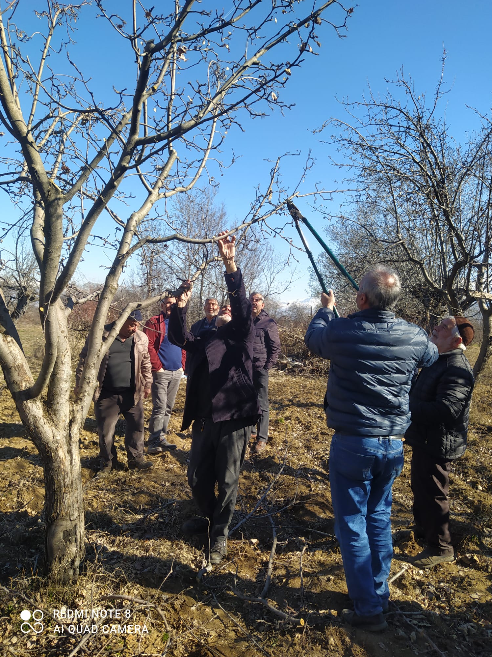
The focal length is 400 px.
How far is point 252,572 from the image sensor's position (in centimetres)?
312

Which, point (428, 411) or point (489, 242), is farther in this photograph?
point (489, 242)

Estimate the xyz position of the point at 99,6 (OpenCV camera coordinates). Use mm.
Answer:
(-799, -1750, 2178)

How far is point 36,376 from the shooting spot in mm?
9705

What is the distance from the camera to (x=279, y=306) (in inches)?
645

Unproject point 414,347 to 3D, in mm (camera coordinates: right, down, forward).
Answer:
(1078, 119, 2556)

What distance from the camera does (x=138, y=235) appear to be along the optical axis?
9.25 feet

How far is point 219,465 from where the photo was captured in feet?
10.3

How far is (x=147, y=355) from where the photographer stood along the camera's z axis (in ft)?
16.6

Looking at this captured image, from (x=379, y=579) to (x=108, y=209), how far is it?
10.5 feet

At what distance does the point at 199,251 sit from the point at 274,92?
126cm

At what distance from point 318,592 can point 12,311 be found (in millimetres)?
4708

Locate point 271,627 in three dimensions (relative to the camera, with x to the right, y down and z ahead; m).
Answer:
(0.16, 1.92, 2.58)

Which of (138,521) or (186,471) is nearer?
(138,521)

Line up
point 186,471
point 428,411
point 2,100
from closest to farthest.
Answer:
point 2,100 → point 428,411 → point 186,471

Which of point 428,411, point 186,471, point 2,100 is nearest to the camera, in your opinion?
point 2,100

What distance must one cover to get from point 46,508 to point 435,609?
2757 mm

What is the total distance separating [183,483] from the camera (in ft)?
14.7

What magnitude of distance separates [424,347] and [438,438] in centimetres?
101

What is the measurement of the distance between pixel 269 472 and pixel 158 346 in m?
2.28

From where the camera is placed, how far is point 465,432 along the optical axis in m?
3.29

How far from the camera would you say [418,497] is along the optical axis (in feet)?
10.9

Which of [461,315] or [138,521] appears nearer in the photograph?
[138,521]
